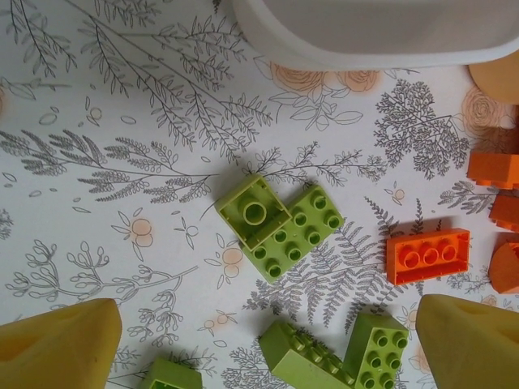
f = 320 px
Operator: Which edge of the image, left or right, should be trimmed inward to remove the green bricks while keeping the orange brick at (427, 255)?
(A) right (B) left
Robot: (B) left
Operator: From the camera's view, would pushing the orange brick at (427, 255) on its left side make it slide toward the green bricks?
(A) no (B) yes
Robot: (A) no
